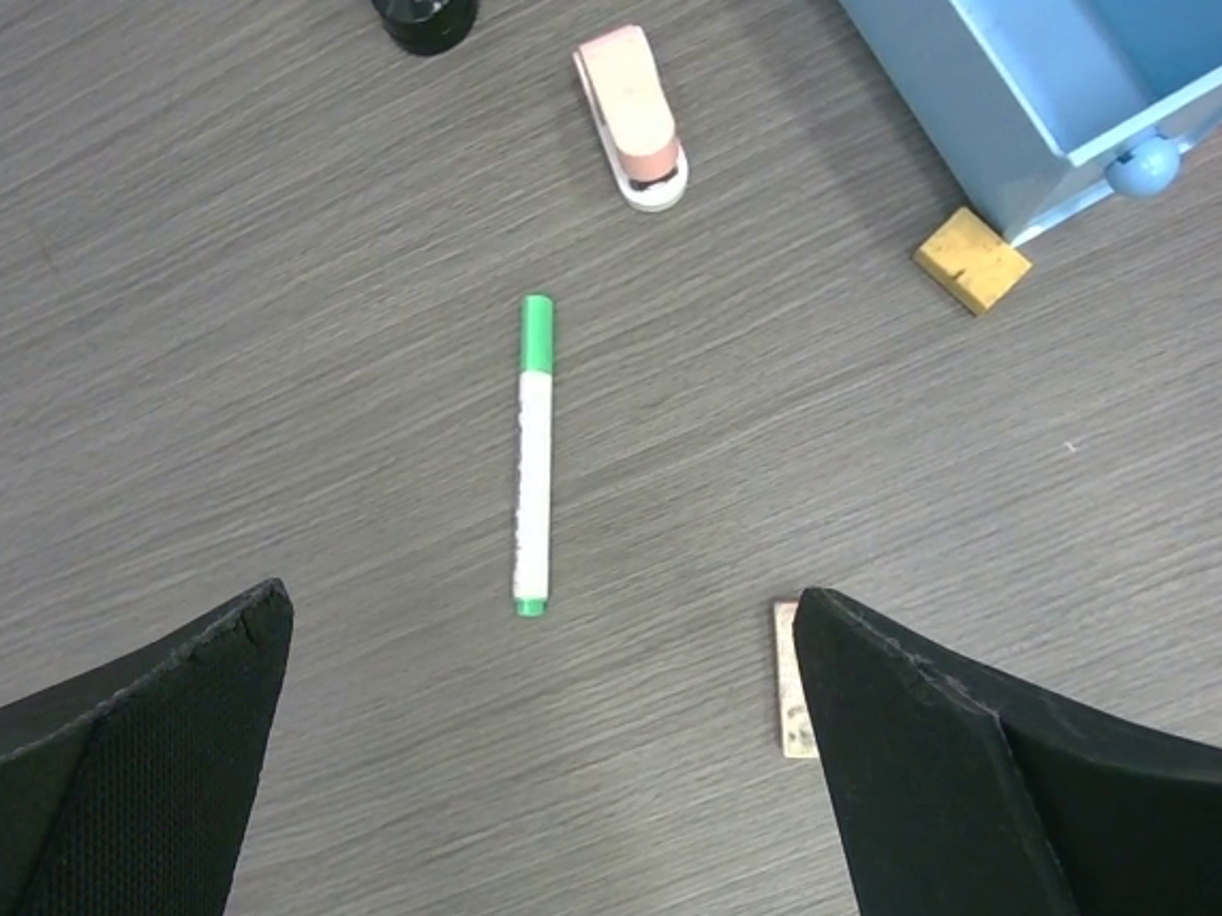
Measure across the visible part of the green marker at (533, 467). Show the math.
Real span ≈ 12.2 cm
Edge pixels: (531, 615), (537, 296)
Apparent span = √((537 − 531)² + (615 − 296)²) = 319 px
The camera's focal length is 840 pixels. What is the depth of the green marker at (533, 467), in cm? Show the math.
Distance = focal length × real span ÷ apparent span = 840 × 12.2 ÷ 319 = 32.1 cm
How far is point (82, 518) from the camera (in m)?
0.36
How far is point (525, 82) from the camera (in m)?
0.34
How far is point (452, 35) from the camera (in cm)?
34.3
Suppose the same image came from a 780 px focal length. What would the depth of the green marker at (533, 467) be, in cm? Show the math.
Distance = focal length × real span ÷ apparent span = 780 × 12.2 ÷ 319 = 29.8 cm
